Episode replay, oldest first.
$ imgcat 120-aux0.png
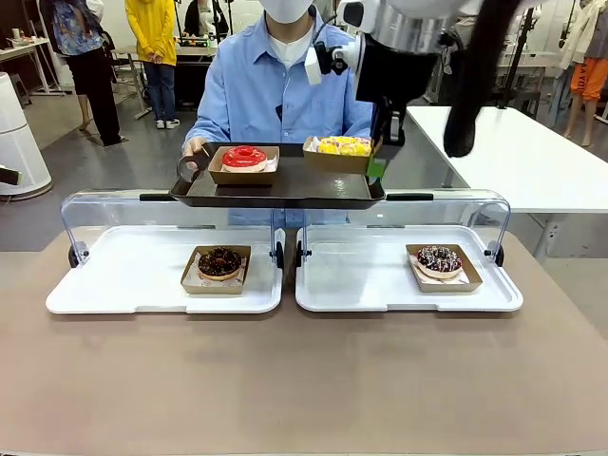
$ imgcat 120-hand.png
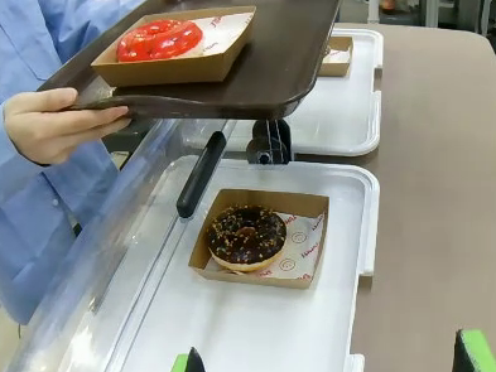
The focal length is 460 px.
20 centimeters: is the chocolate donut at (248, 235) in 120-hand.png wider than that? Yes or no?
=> no
